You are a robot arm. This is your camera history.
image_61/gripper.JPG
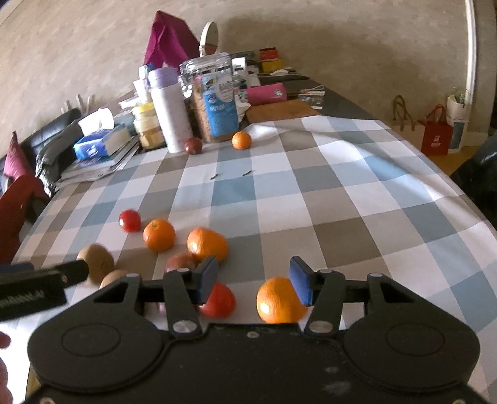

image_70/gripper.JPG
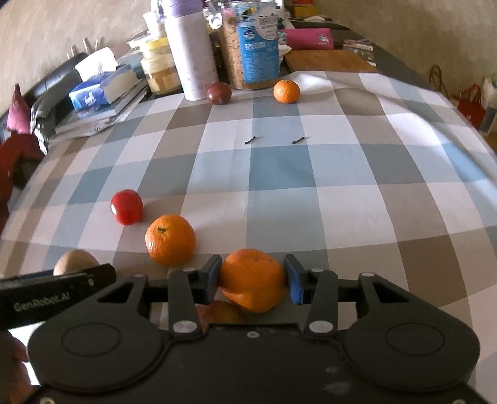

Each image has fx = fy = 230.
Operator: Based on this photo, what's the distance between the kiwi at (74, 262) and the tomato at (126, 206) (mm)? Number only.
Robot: 76
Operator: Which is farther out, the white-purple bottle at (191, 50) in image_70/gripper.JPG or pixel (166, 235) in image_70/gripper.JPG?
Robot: white-purple bottle at (191, 50) in image_70/gripper.JPG
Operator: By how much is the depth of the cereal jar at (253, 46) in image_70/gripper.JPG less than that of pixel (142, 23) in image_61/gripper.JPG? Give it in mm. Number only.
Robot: 798
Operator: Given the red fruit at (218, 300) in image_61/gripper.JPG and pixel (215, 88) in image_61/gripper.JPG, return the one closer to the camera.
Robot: red fruit at (218, 300) in image_61/gripper.JPG
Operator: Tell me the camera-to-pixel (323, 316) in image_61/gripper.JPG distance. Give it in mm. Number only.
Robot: 60
